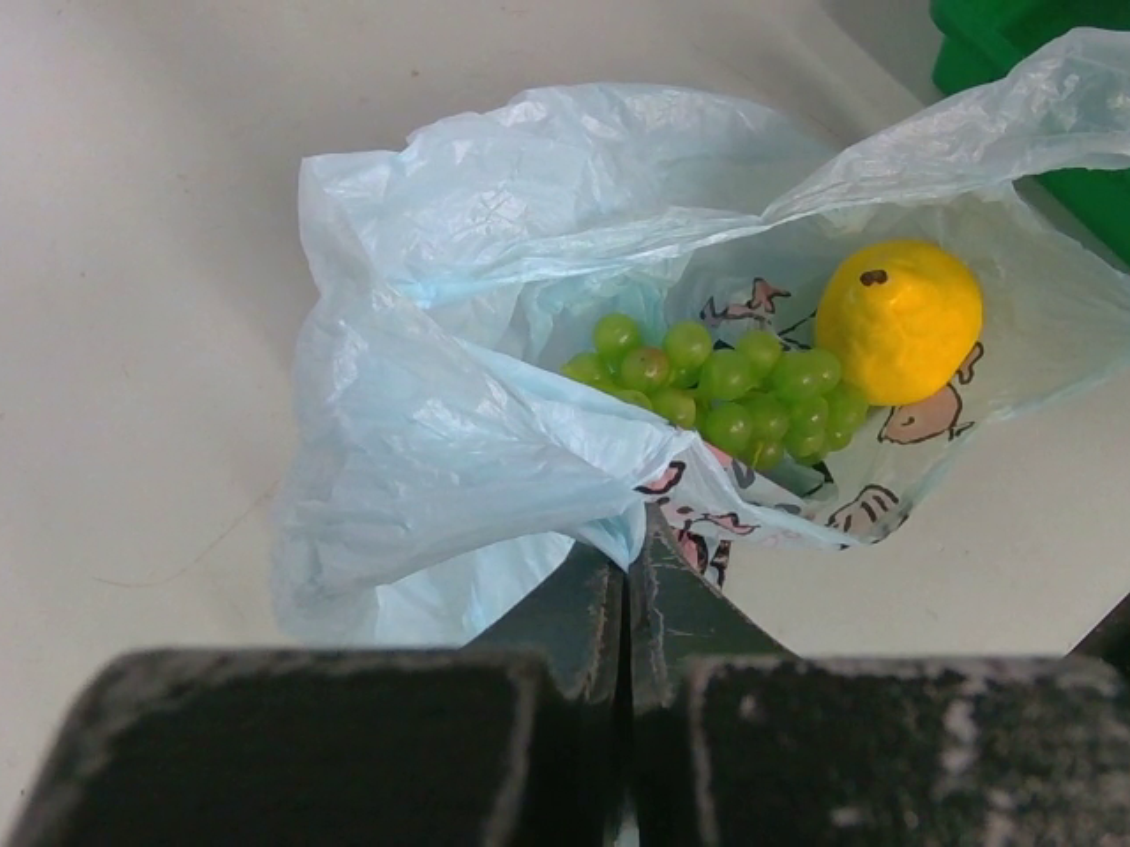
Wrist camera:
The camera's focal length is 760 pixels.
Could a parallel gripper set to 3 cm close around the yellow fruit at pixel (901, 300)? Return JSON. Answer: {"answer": false}
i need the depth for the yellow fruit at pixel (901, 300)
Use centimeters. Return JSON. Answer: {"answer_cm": 29.9}
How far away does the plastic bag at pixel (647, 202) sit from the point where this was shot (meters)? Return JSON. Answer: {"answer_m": 0.245}
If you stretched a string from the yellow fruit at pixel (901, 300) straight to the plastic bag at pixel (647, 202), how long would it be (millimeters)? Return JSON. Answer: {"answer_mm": 117}
